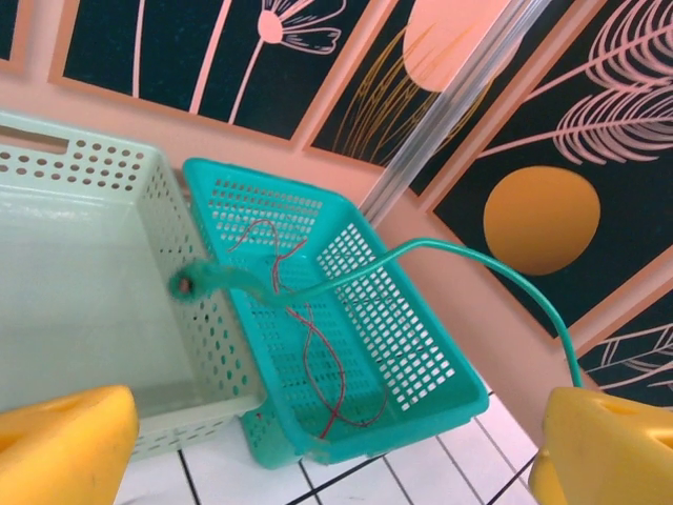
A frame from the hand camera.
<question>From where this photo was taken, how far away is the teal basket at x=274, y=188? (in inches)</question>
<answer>Its depth is about 21.0 in.</answer>
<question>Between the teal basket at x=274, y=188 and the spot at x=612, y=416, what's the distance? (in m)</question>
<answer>Somewhere around 0.488 m.</answer>
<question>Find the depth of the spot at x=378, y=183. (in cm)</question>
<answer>I'd say 84.7 cm.</answer>
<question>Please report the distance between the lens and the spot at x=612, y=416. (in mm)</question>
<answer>It's roughly 75 mm from the lens.</answer>
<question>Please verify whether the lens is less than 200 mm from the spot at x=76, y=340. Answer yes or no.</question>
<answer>no</answer>
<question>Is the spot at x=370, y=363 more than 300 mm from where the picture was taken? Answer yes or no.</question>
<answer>yes</answer>
